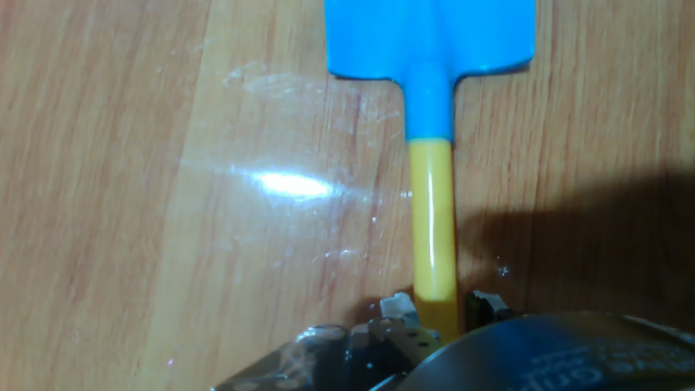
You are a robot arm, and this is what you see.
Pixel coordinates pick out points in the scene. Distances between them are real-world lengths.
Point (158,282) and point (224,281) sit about 3 cm from each other.
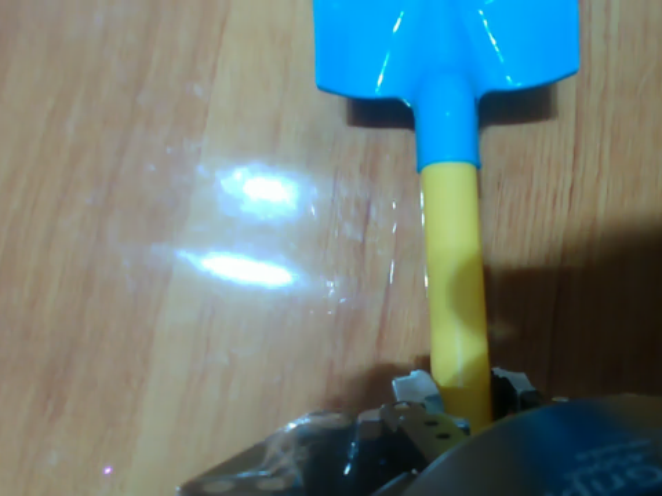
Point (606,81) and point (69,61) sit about 25 cm from each other.
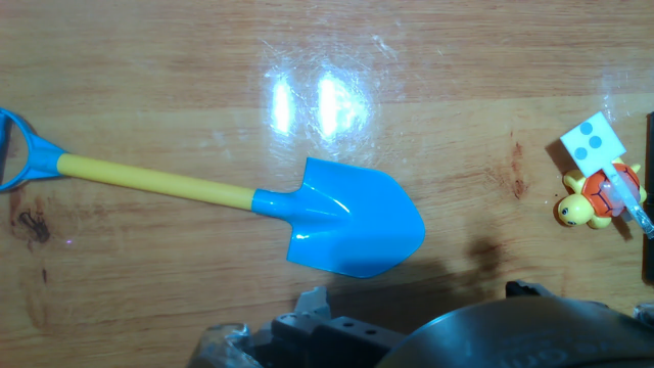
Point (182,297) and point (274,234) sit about 10 cm from each other.
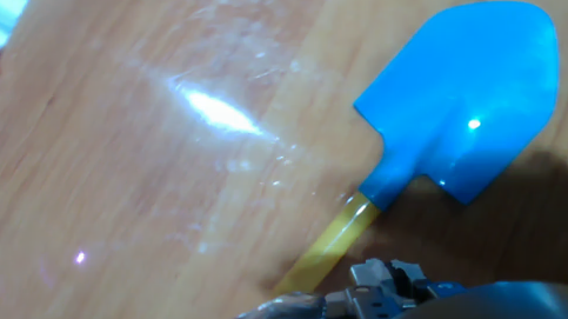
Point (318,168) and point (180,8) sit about 13 cm from each other.
